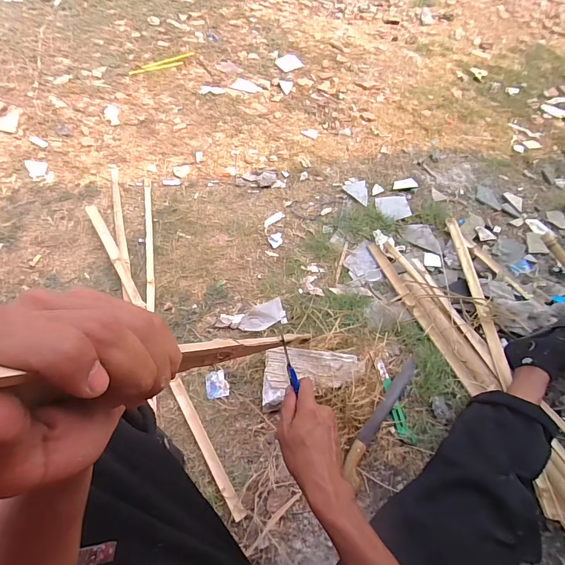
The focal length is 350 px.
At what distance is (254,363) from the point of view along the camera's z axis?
0.844m

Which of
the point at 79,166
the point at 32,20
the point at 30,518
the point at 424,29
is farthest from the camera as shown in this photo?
the point at 424,29

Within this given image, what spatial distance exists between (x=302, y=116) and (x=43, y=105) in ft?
3.358

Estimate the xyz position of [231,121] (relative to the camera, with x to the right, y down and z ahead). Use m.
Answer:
(-0.206, -0.646, 1.425)

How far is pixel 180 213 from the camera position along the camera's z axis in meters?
1.132

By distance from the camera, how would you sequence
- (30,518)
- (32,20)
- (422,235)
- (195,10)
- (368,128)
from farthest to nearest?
(195,10) → (32,20) → (368,128) → (422,235) → (30,518)

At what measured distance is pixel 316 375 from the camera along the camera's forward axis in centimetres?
76.9

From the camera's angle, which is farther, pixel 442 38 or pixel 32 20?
pixel 442 38

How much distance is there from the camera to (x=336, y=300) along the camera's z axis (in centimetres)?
96.6

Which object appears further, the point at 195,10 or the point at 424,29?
the point at 424,29

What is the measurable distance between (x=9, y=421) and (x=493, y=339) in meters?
0.992

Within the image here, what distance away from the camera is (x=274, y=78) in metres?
1.624

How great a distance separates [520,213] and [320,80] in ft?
3.452

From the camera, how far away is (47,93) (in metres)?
1.427

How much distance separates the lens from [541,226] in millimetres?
1152

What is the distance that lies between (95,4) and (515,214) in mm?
2239

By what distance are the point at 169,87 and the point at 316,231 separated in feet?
3.284

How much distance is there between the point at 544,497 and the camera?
2.217 feet

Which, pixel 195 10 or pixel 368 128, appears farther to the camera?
pixel 195 10

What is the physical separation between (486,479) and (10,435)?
62.6 cm

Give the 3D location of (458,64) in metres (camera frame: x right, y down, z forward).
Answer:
(0.923, -1.144, 1.860)

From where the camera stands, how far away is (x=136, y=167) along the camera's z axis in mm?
1254

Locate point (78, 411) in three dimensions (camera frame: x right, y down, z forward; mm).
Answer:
(-85, 54, 148)
